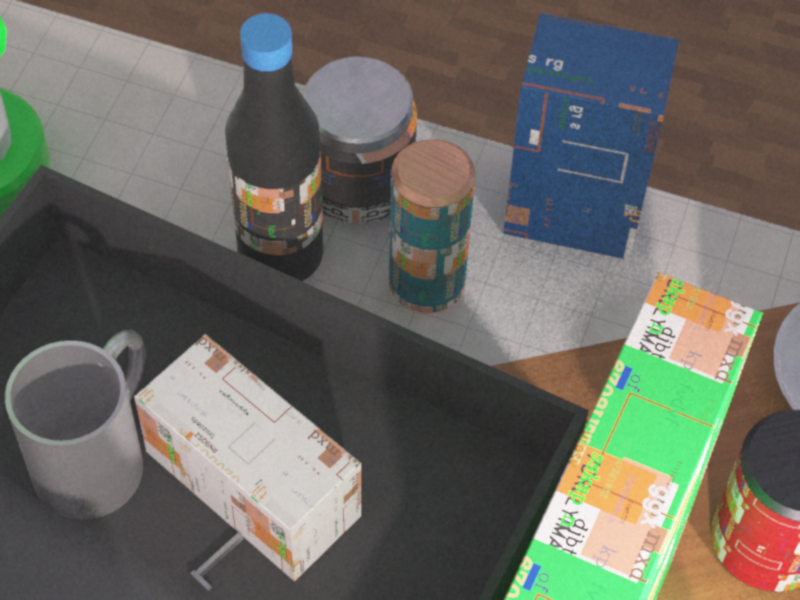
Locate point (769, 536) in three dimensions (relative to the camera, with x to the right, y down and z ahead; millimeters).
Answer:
(218, 140, 1049)

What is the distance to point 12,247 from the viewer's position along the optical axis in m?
1.181

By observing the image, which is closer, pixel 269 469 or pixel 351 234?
pixel 269 469

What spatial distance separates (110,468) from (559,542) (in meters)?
0.376

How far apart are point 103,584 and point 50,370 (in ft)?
0.450

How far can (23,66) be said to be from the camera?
52.20 inches

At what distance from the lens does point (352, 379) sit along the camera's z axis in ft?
3.886

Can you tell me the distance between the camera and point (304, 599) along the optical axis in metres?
1.101

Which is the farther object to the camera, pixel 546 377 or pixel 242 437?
pixel 546 377

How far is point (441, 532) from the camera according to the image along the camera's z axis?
3.696 ft

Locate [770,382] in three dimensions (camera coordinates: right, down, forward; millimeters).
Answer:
(249, 55, 1193)

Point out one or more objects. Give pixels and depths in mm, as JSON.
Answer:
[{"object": "can", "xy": [430, 224], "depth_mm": 1122}, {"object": "hex key", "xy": [212, 562], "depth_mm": 1107}]

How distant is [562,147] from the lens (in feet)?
3.789

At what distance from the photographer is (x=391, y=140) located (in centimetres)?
118.6

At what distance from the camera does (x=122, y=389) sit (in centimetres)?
106.1

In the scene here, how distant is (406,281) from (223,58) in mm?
1125

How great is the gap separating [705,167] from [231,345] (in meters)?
1.107

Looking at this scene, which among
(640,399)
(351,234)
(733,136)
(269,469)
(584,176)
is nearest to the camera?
(640,399)
